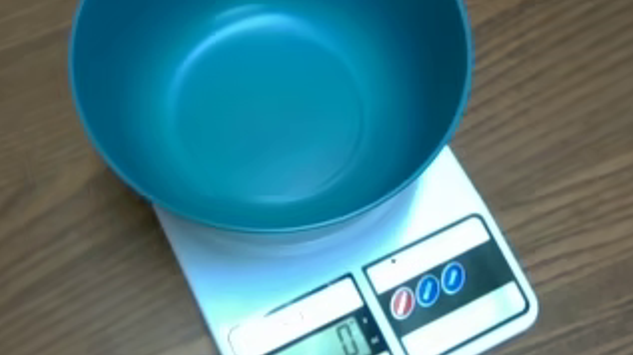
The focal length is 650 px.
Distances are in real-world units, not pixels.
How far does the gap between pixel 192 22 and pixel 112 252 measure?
0.418 ft

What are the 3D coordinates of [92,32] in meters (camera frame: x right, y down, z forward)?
(-0.098, -0.063, 0.284)

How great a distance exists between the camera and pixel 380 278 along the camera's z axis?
0.32 metres

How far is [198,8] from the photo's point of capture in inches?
13.20

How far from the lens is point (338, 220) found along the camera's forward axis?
0.24m

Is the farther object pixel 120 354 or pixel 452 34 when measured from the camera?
pixel 120 354

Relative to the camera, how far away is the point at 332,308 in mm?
314

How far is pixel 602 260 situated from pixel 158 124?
0.24m

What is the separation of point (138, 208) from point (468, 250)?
0.18 metres

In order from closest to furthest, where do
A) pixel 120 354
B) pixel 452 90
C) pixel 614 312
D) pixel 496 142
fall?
pixel 452 90
pixel 120 354
pixel 614 312
pixel 496 142

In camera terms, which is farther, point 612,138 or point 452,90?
point 612,138

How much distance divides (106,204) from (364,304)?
0.15 metres

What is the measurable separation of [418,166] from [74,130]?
20.9 cm

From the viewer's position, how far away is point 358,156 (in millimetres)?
329

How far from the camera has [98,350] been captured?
0.32 metres

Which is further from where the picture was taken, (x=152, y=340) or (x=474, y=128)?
(x=474, y=128)

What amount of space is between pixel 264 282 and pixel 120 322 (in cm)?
8.0

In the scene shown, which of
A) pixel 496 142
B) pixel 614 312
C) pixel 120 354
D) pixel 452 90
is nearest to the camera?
pixel 452 90

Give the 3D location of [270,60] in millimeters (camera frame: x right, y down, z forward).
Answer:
(-24, -60, 344)

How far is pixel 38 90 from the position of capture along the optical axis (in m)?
0.38

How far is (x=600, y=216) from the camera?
0.36 m

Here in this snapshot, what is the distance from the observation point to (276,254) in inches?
12.62

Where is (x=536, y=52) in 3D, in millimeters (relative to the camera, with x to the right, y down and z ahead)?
(131, -74, 404)
